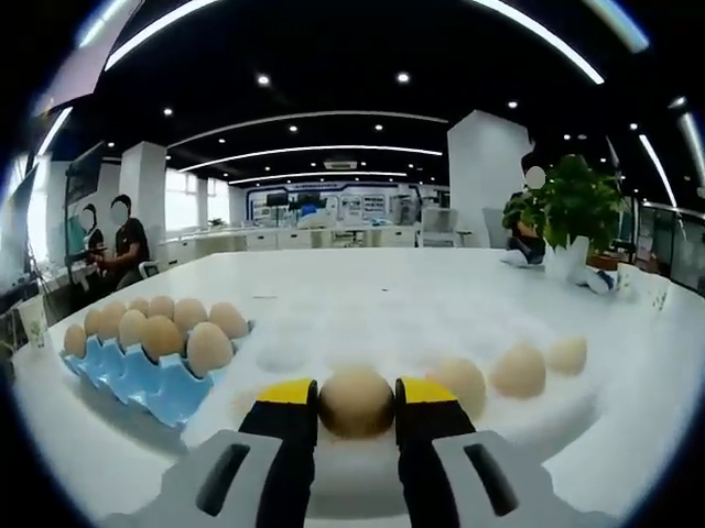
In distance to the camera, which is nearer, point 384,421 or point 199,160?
point 384,421

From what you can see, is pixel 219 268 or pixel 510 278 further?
pixel 219 268

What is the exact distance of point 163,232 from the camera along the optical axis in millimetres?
3258

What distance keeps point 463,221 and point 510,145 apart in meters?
1.496

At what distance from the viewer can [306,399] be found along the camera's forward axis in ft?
0.266

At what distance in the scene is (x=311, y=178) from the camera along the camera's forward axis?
5480mm

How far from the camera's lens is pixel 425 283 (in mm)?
458

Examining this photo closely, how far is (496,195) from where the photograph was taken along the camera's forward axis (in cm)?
267.9

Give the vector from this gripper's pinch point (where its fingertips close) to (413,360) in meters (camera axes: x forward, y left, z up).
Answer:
(0.030, -0.031, -0.008)

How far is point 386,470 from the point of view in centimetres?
7.3

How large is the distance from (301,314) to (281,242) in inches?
96.75

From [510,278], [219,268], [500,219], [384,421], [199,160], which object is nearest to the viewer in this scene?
[384,421]

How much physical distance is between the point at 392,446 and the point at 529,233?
78.9 centimetres

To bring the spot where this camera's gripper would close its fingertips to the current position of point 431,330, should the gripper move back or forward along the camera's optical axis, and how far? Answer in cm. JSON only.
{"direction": "forward", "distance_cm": 7.5}

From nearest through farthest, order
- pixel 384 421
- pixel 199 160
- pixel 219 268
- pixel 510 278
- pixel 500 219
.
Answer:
pixel 384 421 → pixel 510 278 → pixel 219 268 → pixel 500 219 → pixel 199 160

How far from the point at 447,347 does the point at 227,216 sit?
6.397m

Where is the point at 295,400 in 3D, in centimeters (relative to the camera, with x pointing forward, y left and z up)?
(7.9, 2.4, -5.0)

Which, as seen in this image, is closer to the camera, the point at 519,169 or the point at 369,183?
the point at 519,169

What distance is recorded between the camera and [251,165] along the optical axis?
5.083 m

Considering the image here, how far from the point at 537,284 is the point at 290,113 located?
13.801 ft

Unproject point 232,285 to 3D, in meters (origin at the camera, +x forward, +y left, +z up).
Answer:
(0.449, 0.264, -0.027)

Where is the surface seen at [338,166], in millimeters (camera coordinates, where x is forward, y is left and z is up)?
(5301, 432, 2626)

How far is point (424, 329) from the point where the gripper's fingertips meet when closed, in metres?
0.093

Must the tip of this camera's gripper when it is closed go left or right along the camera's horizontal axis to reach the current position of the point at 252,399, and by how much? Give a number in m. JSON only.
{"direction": "left", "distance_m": 0.071}

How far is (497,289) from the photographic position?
0.400m

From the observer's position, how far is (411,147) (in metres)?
4.750

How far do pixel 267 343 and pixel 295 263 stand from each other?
1.679 feet
